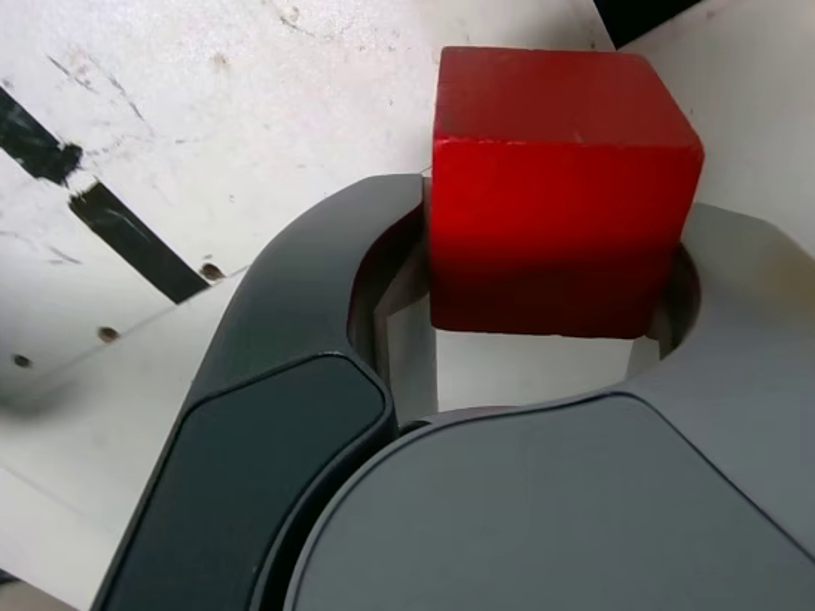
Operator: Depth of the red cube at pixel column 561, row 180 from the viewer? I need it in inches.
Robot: I'd estimate 3.4 in.
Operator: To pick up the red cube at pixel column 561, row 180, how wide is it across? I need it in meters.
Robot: 0.039 m
